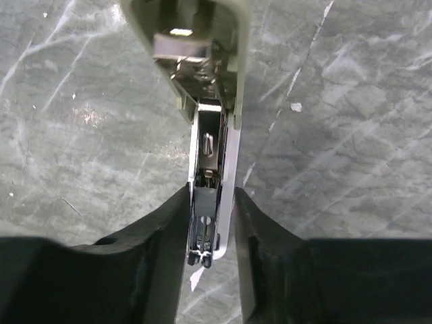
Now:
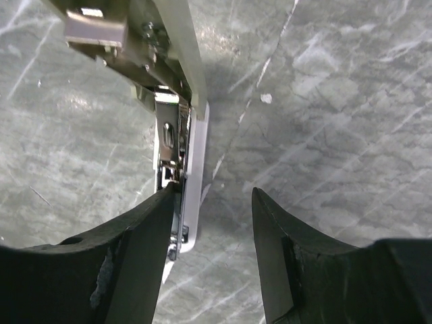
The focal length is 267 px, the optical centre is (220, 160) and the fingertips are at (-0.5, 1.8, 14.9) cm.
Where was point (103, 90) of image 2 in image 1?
[136, 102]
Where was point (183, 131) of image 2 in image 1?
[222, 140]
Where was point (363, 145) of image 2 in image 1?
[391, 150]
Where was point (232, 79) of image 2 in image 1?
[263, 89]
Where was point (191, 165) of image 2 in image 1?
[227, 173]
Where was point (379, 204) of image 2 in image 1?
[407, 208]
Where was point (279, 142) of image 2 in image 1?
[309, 149]
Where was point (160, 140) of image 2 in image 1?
[199, 148]
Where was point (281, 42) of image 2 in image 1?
[311, 53]
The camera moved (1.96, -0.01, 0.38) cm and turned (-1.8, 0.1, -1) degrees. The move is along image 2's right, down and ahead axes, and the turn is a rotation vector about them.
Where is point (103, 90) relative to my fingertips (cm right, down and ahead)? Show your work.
Same point in image 1: (136, 102)
Lens distortion: small
Without the rotation = (136, 102) rotated by (1.8, -0.1, 1) degrees = (136, 92)
Disparity in x = 136 - 103 = 33 px
Pixels from centre = 136 - 220 = -84 px
Depth = (focal length · move right - pixels from centre · move ahead) / disparity = (267 · 1.96 - (-84) · 0.38) / 33 = (523.32 - (-31.92)) / 33 = 555.24 / 33 = 16.8 cm
Right of the camera = (x - centre x) · depth / focal length = (103 - 220) · 16.8 / 267 = -7.4 cm
Down from the camera = (y - centre y) · depth / focal length = (90 - 160) · 16.8 / 267 = -4.4 cm
From the fingertips = (right, down, depth) - fingertips = (-7.4, -4.4, 16.8) - (-0.5, 1.8, 14.9) = (-6.9, -6.2, 1.9) cm
Would the fingertips close on that exact spot? no
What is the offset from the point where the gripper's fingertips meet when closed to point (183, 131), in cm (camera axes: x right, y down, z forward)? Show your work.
Same point in image 1: (222, 140)
Lens distortion: small
Without the rotation = (222, 140) rotated by (1.8, -0.1, 1) degrees = (222, 132)
Disparity in x = 222 - 183 = 39 px
Pixels from centre = 222 - 220 = 2 px
Depth = (focal length · move right - pixels from centre · move ahead) / disparity = (267 · 1.96 - 2 · 0.38) / 39 = (523.32 - 0.76) / 39 = 522.56 / 39 = 13.4 cm
Right of the camera = (x - centre x) · depth / focal length = (183 - 220) · 13.4 / 267 = -1.9 cm
Down from the camera = (y - centre y) · depth / focal length = (131 - 160) · 13.4 / 267 = -1.5 cm
From the fingertips = (right, down, depth) - fingertips = (-1.9, -1.5, 13.4) - (-0.5, 1.8, 14.9) = (-1.4, -3.3, -1.5) cm
Would the fingertips close on that exact spot? no
